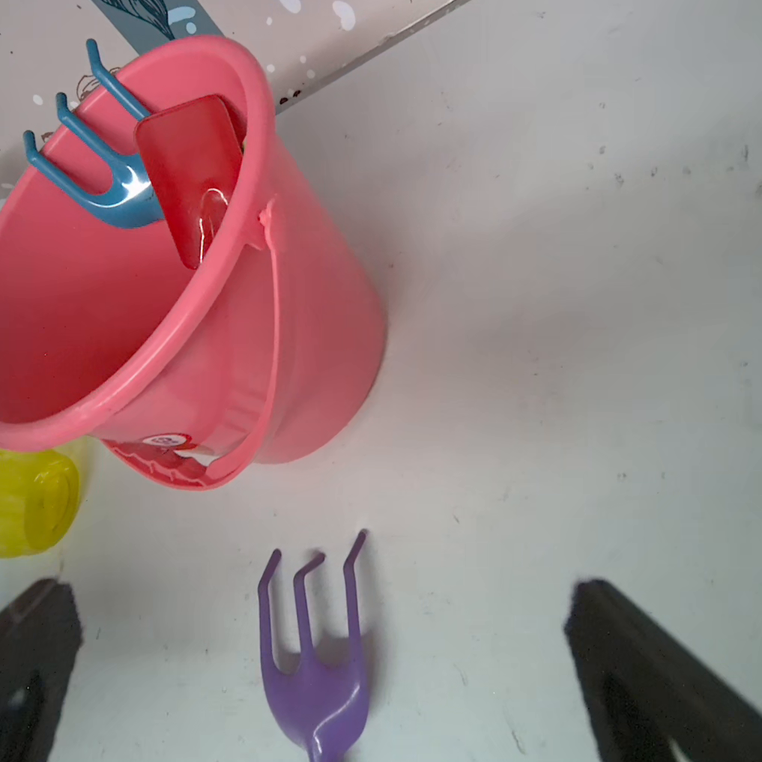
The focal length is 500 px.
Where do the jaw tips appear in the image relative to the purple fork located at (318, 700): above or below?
above
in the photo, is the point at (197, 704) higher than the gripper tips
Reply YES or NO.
NO
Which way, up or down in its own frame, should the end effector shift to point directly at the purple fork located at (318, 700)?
down
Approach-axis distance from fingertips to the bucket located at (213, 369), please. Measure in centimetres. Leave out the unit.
12.5
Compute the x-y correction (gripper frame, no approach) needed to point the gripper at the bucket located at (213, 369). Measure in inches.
left by 2.0 and down by 1.2
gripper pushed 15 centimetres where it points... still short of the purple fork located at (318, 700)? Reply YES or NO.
NO
